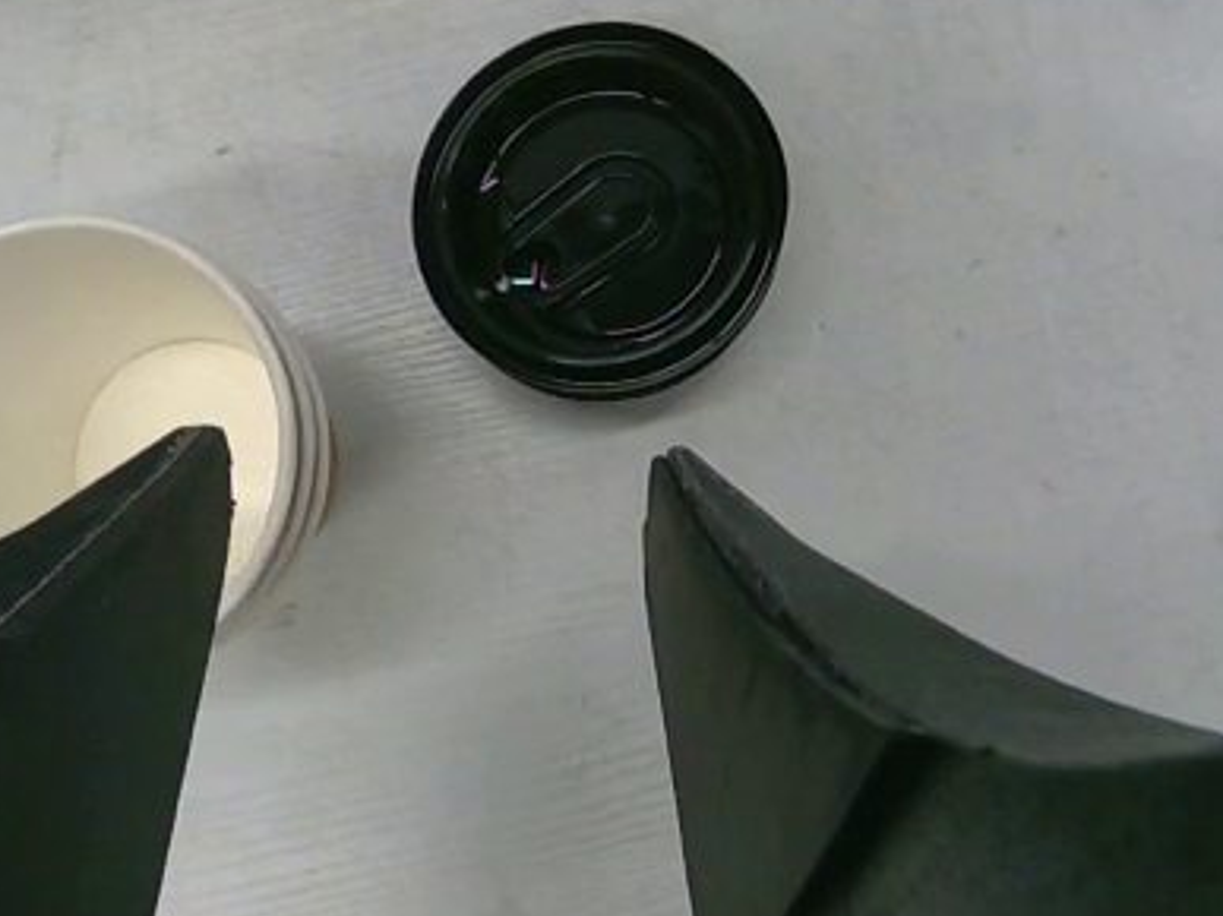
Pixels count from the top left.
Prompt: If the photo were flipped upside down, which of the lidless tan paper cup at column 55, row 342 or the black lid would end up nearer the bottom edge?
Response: the black lid

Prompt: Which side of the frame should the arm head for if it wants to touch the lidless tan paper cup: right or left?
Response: left

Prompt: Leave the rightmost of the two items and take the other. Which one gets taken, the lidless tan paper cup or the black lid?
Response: the lidless tan paper cup

